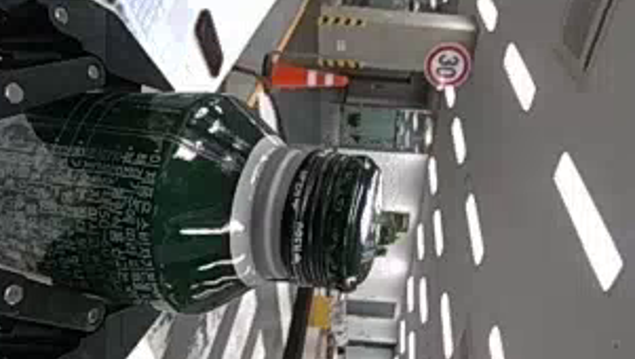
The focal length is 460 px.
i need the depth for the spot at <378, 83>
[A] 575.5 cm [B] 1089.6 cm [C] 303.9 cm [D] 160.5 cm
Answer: [B] 1089.6 cm
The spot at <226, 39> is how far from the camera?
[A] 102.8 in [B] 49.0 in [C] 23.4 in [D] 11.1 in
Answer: [B] 49.0 in
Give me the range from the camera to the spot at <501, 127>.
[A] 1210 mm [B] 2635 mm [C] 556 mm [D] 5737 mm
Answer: [D] 5737 mm
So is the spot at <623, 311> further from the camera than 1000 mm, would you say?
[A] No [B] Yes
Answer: [B] Yes
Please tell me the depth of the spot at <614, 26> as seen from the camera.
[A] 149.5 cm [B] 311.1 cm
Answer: [B] 311.1 cm
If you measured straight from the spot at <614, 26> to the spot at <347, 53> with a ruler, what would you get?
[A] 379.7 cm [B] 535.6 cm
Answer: [B] 535.6 cm
